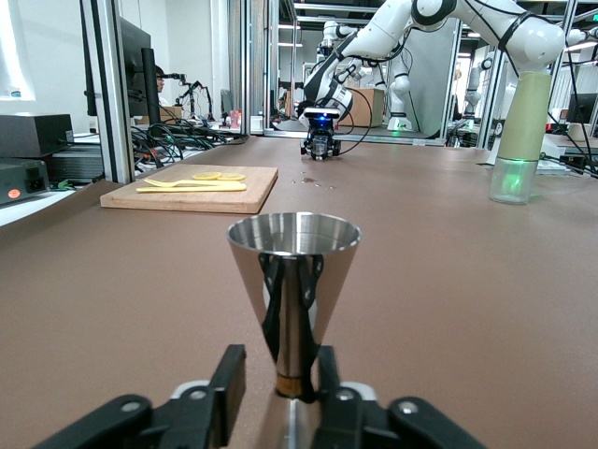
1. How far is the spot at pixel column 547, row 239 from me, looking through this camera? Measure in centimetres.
49.5 centimeters.
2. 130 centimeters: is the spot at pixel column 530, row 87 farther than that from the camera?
No.
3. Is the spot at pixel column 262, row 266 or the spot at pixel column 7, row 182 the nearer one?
The spot at pixel column 262, row 266.
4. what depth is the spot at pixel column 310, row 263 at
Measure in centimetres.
11.2 centimeters.
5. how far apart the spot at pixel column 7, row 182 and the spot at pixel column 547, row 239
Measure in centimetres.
79.3 centimeters.
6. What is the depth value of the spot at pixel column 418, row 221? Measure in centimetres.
55.2 centimeters.
